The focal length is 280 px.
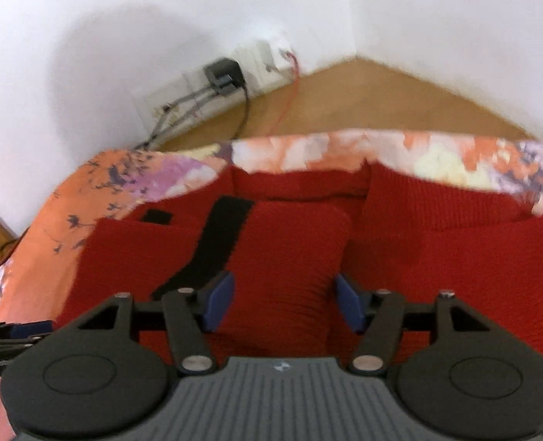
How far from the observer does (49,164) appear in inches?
13.99

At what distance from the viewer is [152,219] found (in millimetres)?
297

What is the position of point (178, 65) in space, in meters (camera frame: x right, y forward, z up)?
(-0.142, 0.375, 0.231)

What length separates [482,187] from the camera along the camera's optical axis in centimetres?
21.9

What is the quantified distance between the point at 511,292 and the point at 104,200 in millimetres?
460

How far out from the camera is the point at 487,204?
195 mm

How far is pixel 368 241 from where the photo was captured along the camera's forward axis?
21.3cm

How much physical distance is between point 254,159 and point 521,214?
279 millimetres

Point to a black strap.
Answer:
[211, 246]

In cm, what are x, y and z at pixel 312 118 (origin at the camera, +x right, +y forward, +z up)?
(5.7, 38.2, 14.2)

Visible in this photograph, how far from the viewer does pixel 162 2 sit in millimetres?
300

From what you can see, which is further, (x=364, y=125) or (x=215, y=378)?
(x=364, y=125)

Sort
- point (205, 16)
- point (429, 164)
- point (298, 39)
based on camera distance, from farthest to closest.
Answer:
point (298, 39), point (205, 16), point (429, 164)

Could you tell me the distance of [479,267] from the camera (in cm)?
16.2

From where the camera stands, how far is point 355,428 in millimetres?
39

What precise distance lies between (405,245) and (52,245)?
458 mm

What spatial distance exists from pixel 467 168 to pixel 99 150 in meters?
0.497

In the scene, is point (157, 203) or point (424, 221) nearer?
point (424, 221)
